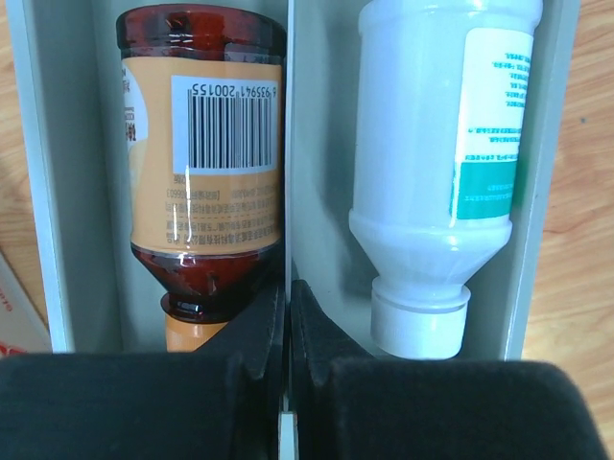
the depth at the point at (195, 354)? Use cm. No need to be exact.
Roughly 3 centimetres.
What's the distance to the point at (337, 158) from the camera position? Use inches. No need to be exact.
Its depth is about 6 inches.
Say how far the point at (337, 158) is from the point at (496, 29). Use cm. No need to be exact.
My estimate is 6 centimetres.
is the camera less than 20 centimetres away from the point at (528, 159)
yes
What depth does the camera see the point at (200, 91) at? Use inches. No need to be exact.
About 4 inches from the camera.
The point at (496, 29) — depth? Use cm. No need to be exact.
Approximately 10 centimetres.
